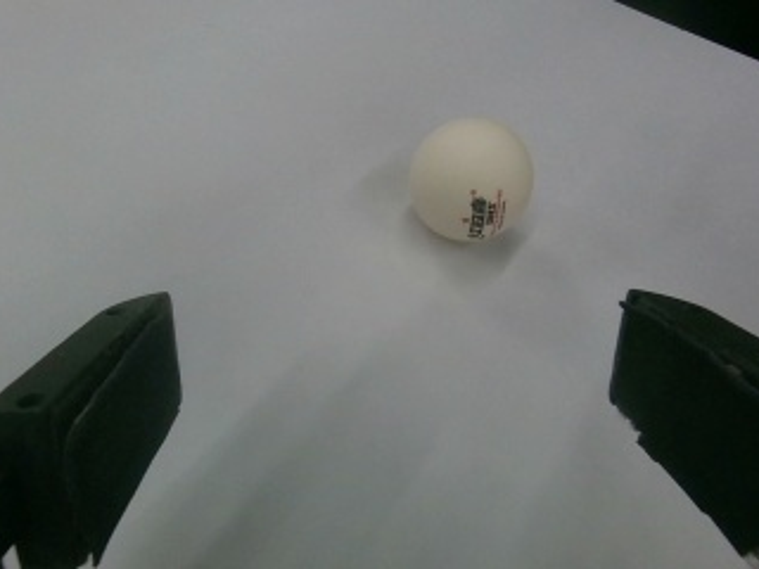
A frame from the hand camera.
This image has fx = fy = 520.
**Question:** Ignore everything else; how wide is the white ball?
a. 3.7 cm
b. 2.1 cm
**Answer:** a

